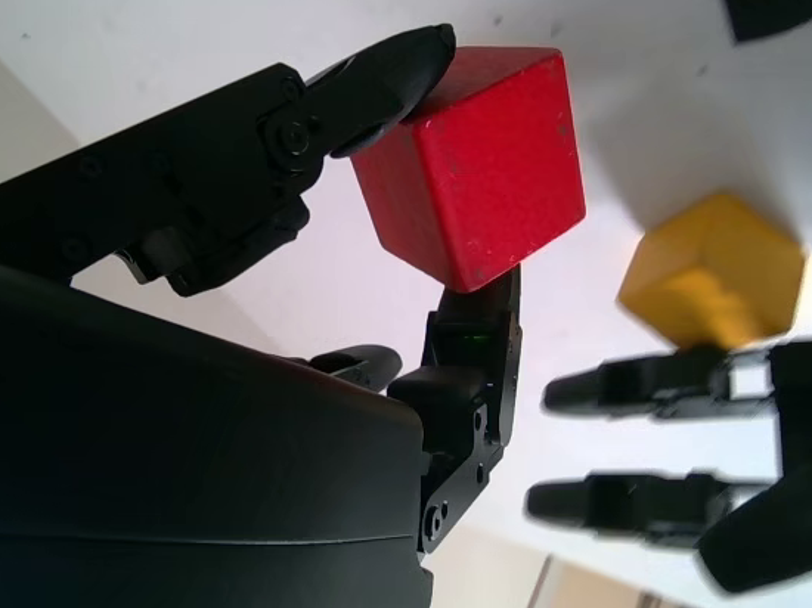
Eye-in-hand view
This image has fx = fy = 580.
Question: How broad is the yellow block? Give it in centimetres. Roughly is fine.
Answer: Around 7 centimeters

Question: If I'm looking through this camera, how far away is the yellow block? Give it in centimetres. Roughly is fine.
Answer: Around 22 centimeters

